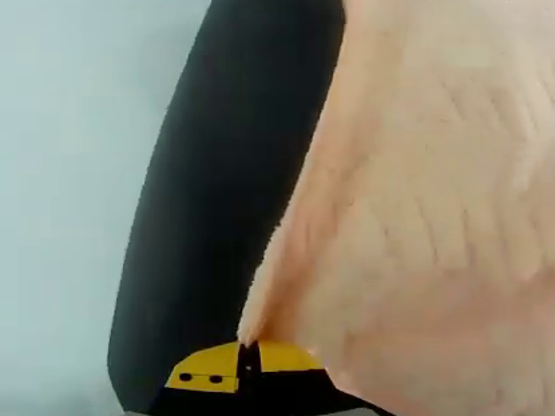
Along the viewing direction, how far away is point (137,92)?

Point (137,92) sits about 40.0 cm away.

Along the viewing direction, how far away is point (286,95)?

Point (286,95) sits about 21.5 cm away.

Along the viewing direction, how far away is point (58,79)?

Point (58,79) sits about 29.9 cm away.

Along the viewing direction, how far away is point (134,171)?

Point (134,171) sits about 40.5 cm away.

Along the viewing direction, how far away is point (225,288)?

Point (225,288) sits about 20.5 cm away.

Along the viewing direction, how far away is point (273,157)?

Point (273,157) sits about 20.7 cm away.

